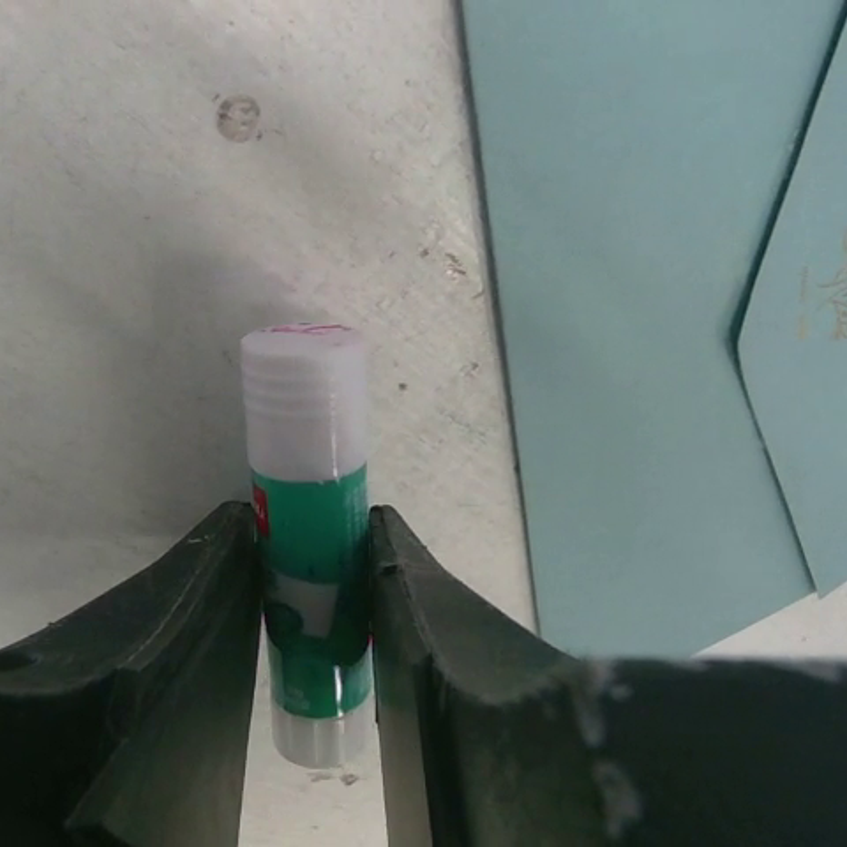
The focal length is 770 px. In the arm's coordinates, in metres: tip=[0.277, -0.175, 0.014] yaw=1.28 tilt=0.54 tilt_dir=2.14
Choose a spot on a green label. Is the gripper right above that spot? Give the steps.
Green label: pixel (306, 512)
Where the gripper would land: (308, 519)
Gap right in the picture ≈ -0.008 m
Gap up in the picture ≈ 0.016 m
Picture right, in the arm's axes = (cos(yaw), sin(yaw)) = (cos(1.28), sin(1.28)) = (0.287, 0.958)
Picture up, in the arm's axes = (-sin(yaw), cos(yaw)) = (-0.958, 0.287)
Move = gap right · picture right + gap up · picture up = -0.008 · (0.287, 0.958) + 0.016 · (-0.958, 0.287) = (-0.018, -0.003) m
Goal = tip + move = (0.277, -0.175) + (-0.018, -0.003) = (0.259, -0.178) m
Distance to move = √((-0.018)² + (-0.003)²) = 0.018 m
Lined up (within 0.02 m)? 0.018 < 0.02, so yes
